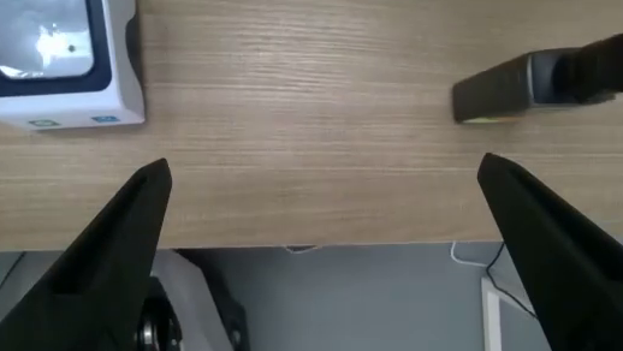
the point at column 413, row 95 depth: 0.340 meters.
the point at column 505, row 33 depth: 0.353 meters.
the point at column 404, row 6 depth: 0.337 meters.
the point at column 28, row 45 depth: 0.236 meters.
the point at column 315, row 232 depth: 0.328 meters.
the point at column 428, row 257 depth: 1.021 meters.
